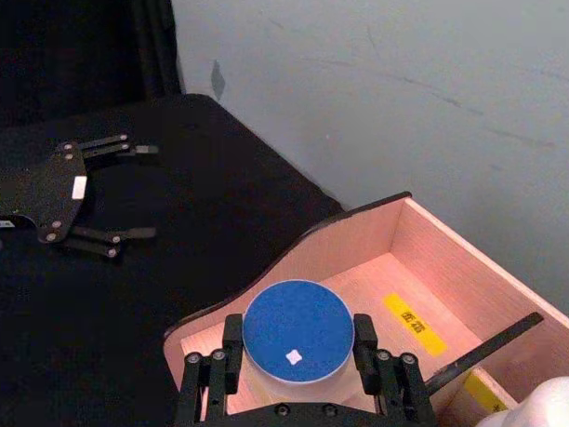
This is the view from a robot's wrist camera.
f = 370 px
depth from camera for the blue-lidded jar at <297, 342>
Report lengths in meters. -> Close to 0.151 m.
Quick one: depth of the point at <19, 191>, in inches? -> Its depth is about 10.2 in.
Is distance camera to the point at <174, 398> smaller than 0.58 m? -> yes
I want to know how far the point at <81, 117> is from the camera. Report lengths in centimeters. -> Approximately 67.4 cm.
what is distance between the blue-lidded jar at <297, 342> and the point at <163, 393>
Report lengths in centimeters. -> ~19.1 cm
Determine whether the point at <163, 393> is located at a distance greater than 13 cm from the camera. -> yes
